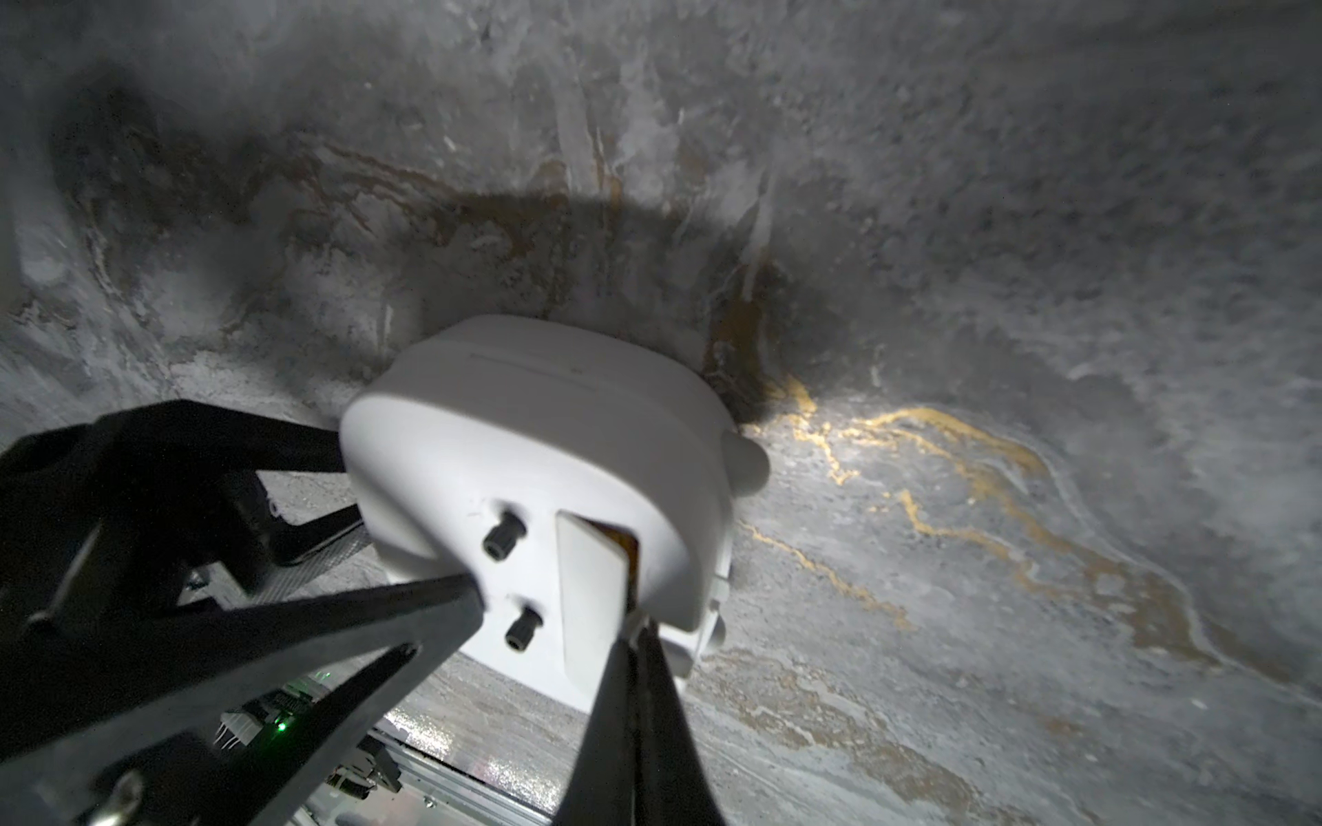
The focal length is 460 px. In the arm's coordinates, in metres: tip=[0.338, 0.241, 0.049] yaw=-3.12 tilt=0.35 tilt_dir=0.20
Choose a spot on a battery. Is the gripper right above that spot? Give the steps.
Battery: pixel (626, 549)
Where the gripper would land: (696, 519)
Error right in the picture ≈ -0.004 m
Error up in the picture ≈ 0.026 m (measured parallel to the ground, though from here the point appears below the landing spot)
Picture right, in the arm's axes = (cos(yaw), sin(yaw)) = (cos(-3.12), sin(-3.12)) = (-1.000, -0.022)
Picture up, in the arm's axes = (-sin(yaw), cos(yaw)) = (0.022, -1.000)
Move = error right × picture right + error up × picture up = -0.004 × (-1.000, -0.022) + 0.026 × (0.022, -1.000) = (0.005, -0.026) m
Target = tip + move = (0.338, 0.241) + (0.005, -0.026) = (0.343, 0.215) m
Length of the move = √(0.005² + (-0.026)²) = 0.026 m
Lined up (within 0.02 m)? 0.026 ≥ 0.02, so no
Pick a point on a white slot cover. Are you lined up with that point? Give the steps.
White slot cover: pixel (591, 595)
Where the gripper would land: (696, 519)
Error right in the picture ≈ -0.013 m
Error up in the picture ≈ 0.011 m (measured parallel to the ground, though from here the point appears below the landing spot)
Picture right, in the arm's axes = (cos(yaw), sin(yaw)) = (cos(-3.12), sin(-3.12)) = (-1.000, -0.022)
Picture up, in the arm's axes = (-sin(yaw), cos(yaw)) = (0.022, -1.000)
Move = error right × picture right + error up × picture up = -0.013 × (-1.000, -0.022) + 0.011 × (0.022, -1.000) = (0.013, -0.011) m
Target = tip + move = (0.338, 0.241) + (0.013, -0.011) = (0.351, 0.230) m
Length of the move = √(0.013² + (-0.011)²) = 0.017 m
Lined up (within 0.02 m)? 0.017 < 0.02, so yes
